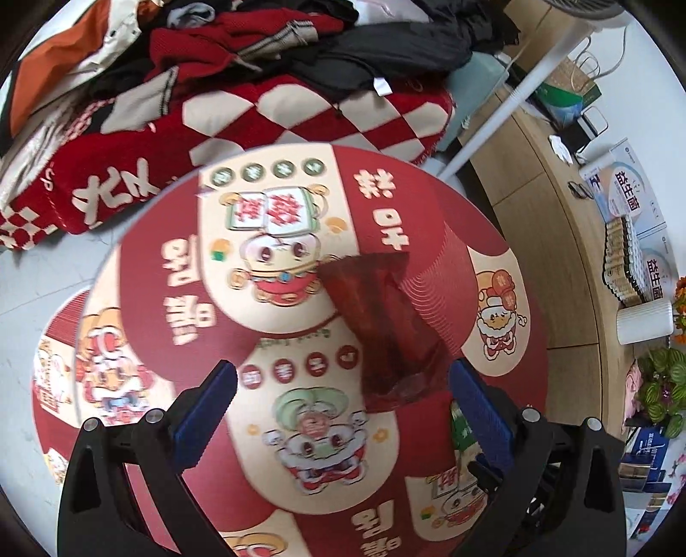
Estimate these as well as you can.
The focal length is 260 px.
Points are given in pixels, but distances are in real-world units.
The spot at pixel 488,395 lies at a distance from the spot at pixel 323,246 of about 19 cm.
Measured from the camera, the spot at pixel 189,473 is 16 cm away.
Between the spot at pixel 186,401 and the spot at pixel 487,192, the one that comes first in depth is the spot at pixel 186,401.
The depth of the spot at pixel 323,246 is 24 cm.
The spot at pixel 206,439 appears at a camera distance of 8 cm.
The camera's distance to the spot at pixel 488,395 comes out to 8 cm.
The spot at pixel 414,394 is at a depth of 20 cm.
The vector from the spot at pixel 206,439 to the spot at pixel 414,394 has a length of 17 cm.
